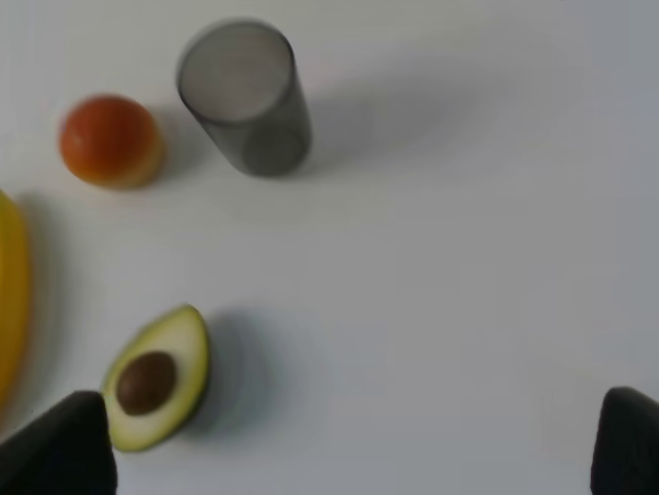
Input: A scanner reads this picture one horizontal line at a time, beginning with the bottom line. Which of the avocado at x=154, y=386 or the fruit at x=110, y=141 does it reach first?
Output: the avocado
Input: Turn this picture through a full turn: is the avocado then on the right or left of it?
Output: left
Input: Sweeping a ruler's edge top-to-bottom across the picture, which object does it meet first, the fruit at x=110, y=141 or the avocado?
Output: the fruit
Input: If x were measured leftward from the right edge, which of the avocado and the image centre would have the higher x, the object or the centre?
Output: the object
